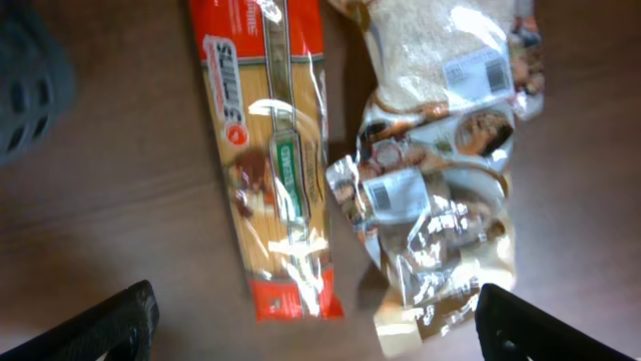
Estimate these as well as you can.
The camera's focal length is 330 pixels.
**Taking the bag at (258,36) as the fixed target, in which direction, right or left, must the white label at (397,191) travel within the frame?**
Left

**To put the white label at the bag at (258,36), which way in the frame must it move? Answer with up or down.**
Up

